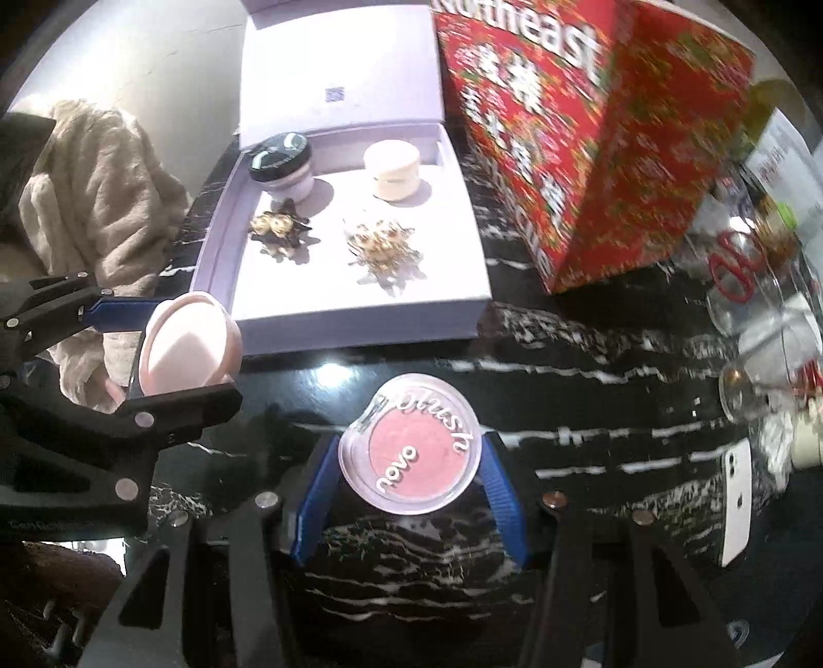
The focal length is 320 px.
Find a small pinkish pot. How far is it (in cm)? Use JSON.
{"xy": [410, 455], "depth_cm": 11.5}
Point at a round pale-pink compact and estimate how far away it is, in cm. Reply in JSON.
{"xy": [193, 346], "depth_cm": 12.1}
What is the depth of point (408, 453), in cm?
11.6
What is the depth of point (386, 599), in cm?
18.1
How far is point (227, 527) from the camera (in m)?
0.067
